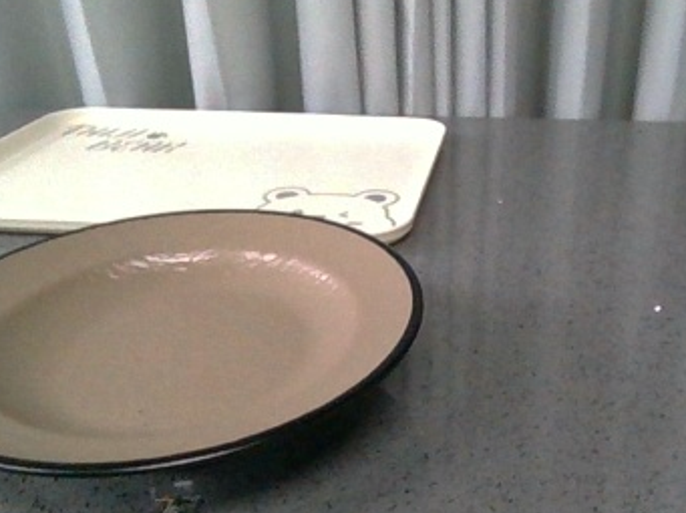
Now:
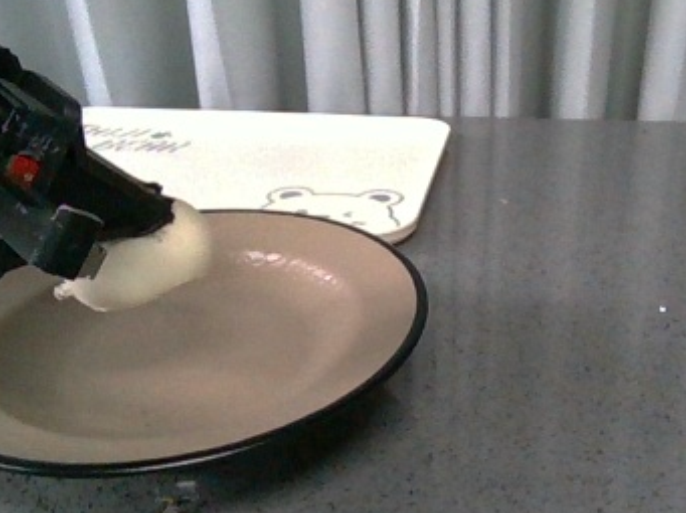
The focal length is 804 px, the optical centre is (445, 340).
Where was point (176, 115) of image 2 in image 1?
[171, 115]
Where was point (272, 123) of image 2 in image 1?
[267, 123]
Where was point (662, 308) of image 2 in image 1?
[657, 308]
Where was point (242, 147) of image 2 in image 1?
[238, 147]
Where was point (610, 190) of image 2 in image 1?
[605, 189]
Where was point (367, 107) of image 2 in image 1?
[363, 107]
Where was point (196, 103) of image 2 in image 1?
[192, 104]
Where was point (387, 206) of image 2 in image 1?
[383, 206]
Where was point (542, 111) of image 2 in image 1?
[537, 111]
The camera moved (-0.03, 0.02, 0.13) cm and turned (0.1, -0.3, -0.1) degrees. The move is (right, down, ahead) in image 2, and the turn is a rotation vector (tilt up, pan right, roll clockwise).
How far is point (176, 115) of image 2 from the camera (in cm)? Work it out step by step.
In image 1: (171, 115)
Lens distortion: small
Corrected for the turn = (171, 115) rotated by (-0.1, 0.3, 0.1) degrees = (176, 116)
Shift in y = 116 − 115 = 1 px, too small to triangulate
Depth by eye ≈ 79.2 cm
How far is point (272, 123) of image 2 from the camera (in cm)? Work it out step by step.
In image 1: (267, 123)
Lens distortion: small
Corrected for the turn = (267, 123) rotated by (-0.1, 0.3, 0.1) degrees = (272, 124)
Shift in y = 124 − 123 = 1 px, too small to triangulate
Depth by eye ≈ 75.7 cm
